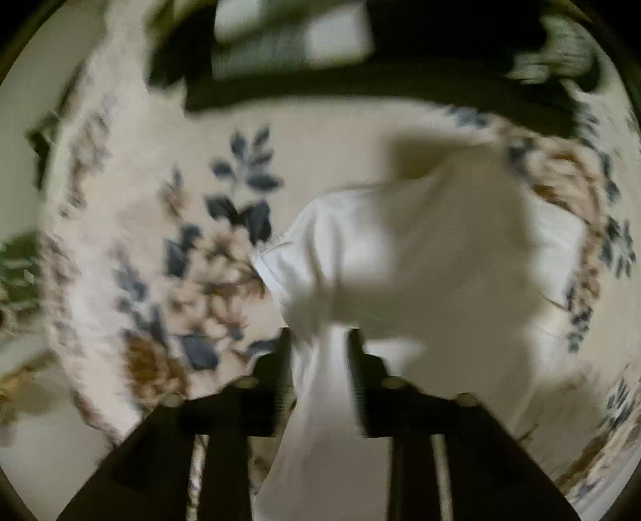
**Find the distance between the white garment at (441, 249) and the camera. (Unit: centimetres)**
11.8

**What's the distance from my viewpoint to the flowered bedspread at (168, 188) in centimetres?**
16.5

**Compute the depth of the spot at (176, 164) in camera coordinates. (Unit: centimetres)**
16.1

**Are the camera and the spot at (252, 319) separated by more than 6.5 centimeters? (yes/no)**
yes

